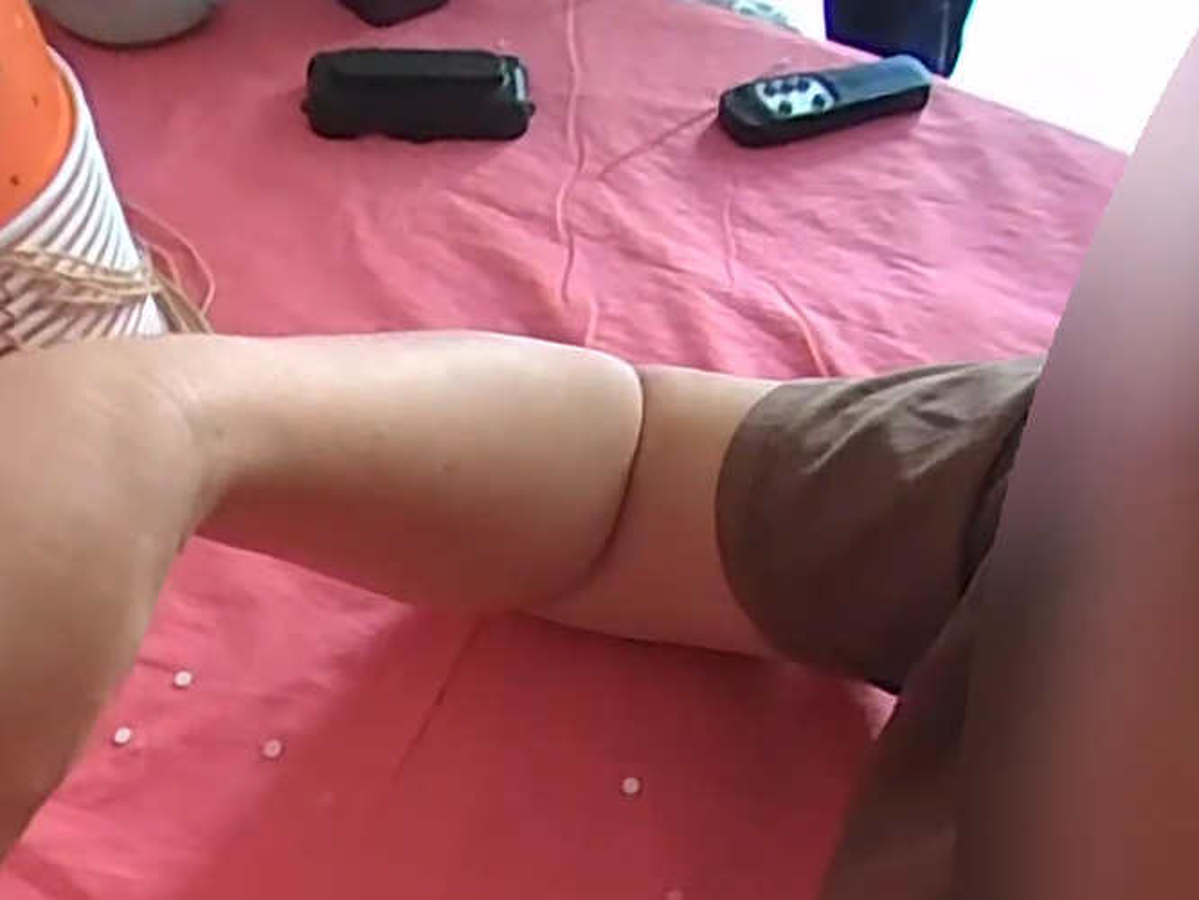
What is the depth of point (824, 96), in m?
0.61
